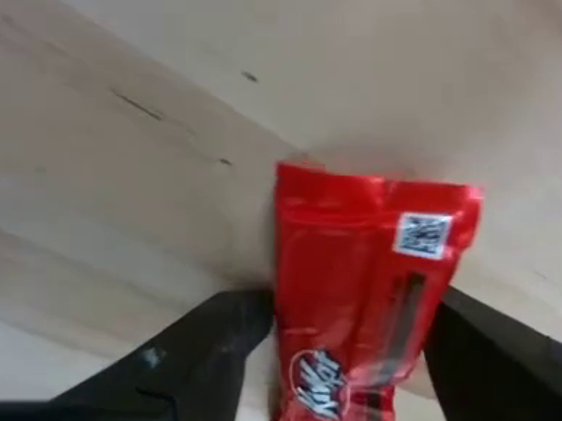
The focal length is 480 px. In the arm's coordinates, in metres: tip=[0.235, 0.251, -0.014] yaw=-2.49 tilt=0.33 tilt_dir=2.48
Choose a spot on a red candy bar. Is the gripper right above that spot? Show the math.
Red candy bar: at (365, 324)
Going straight down, the gripper lands at: (345, 306)
Offset right in the picture ≈ 0.000 m
Offset up in the picture ≈ 0.012 m (measured parallel to the ground, though from here the point appears below the landing spot)
Picture right, in the arm's axes = (cos(yaw), sin(yaw)) = (cos(-2.49), sin(-2.49)) = (-0.795, -0.606)
Picture up, in the arm's axes = (-sin(yaw), cos(yaw)) = (0.606, -0.795)
Move = offset right · picture right + offset up · picture up = 0.000 · (-0.795, -0.606) + 0.012 · (0.606, -0.795) = (0.007, -0.010) m
Goal = tip + move = (0.235, 0.251) + (0.007, -0.010) = (0.242, 0.241) m
Distance to move = √(0.007² + (-0.010)²) = 0.012 m
Lined up (within 0.02 m)? 0.012 < 0.02, so yes
